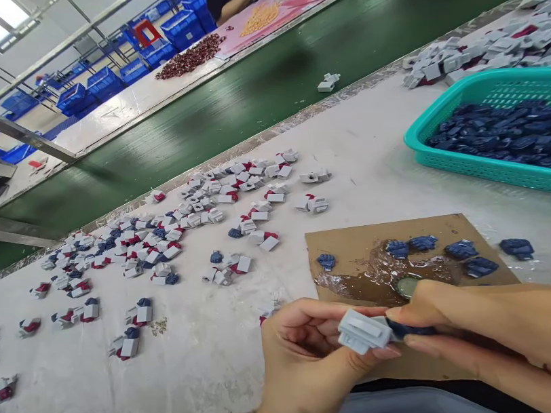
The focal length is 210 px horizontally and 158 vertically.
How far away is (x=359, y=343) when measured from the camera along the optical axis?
0.431 ft

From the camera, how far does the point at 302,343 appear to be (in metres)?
0.164

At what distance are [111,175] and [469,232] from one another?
807 millimetres

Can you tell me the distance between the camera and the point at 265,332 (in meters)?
0.163

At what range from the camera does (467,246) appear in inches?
9.84

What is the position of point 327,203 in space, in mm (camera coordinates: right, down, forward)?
(61, -6, 295)

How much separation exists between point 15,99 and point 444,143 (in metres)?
7.827

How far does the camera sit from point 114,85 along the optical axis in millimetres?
2419

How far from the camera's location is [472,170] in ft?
0.925

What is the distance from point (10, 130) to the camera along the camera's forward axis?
1.499ft

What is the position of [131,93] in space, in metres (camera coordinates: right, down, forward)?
(-0.590, -0.626, 0.776)

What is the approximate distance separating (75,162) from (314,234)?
847 millimetres

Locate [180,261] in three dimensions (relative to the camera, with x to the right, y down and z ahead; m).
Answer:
(-0.149, 0.117, 0.312)

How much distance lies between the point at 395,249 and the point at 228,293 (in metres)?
0.204

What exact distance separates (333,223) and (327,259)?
0.206 feet

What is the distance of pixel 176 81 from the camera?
0.675 m

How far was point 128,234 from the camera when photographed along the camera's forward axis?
330 millimetres
